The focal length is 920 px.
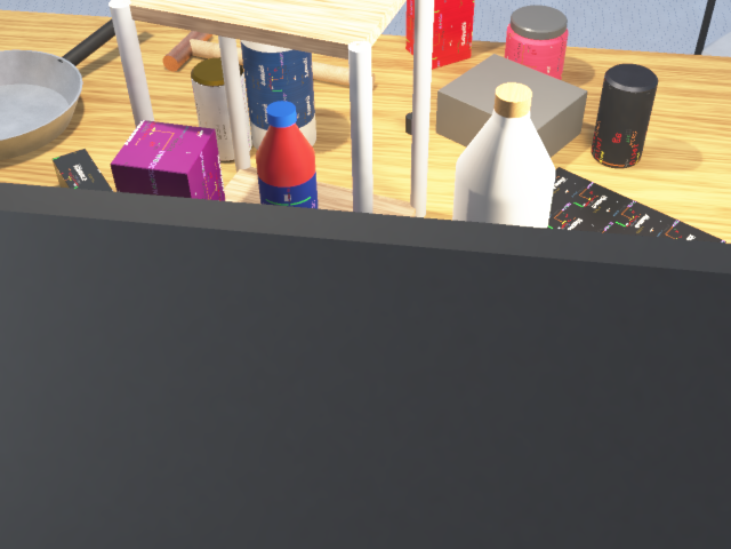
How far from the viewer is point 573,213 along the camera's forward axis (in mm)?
1117

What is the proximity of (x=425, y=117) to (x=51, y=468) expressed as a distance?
2.022 feet

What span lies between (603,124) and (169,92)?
0.623 meters

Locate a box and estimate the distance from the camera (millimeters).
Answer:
(478, 103), 1199 millimeters

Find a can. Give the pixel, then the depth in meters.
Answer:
(624, 114), 1.146 meters

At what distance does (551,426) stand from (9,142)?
95.6 cm

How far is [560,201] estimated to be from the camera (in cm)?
113.4

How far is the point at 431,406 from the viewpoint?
1.537 ft

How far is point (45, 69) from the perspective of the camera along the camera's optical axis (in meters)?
1.358

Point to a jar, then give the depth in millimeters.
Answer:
[538,39], 1283 millimeters

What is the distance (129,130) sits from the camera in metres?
1.284

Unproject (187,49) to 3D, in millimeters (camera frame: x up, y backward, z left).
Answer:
(341, -1407, 269)

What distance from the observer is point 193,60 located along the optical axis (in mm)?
1424

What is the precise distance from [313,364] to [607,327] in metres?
0.144

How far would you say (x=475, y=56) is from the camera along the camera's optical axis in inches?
55.99

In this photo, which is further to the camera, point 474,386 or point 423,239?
point 474,386

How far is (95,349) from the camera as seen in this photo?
0.477m

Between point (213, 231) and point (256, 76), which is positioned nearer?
point (213, 231)

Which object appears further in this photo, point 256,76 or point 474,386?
point 256,76

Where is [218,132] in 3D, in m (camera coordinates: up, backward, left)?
(0.183, -1.190, 0.188)
